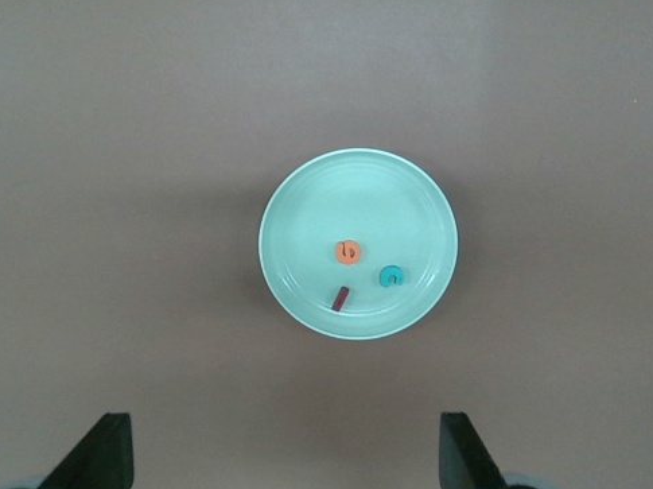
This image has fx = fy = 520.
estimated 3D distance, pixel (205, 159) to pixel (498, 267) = 12.7 in
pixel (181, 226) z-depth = 21.5 in
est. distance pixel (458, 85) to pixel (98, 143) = 14.4 in
